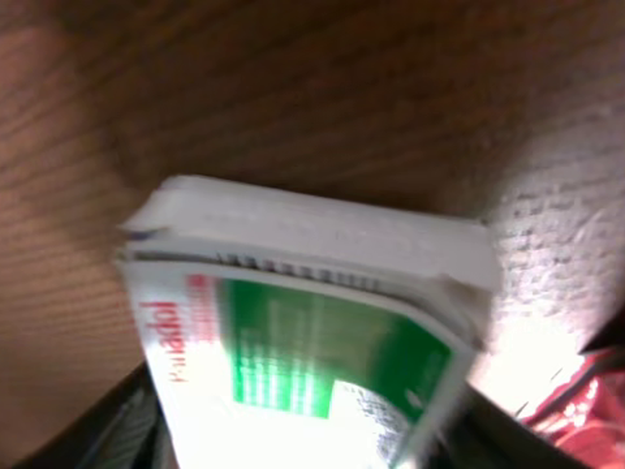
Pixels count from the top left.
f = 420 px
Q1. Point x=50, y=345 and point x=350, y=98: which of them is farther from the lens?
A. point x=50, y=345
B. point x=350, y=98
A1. A

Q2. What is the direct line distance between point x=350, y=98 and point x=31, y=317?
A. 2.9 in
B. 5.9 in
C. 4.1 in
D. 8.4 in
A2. C

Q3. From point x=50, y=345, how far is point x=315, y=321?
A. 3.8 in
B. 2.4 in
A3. A

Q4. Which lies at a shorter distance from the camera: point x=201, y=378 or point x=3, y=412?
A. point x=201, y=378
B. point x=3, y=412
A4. A

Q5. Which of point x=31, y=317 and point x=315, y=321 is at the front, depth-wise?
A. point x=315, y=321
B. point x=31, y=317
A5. A

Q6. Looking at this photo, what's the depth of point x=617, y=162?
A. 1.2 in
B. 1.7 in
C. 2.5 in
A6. C

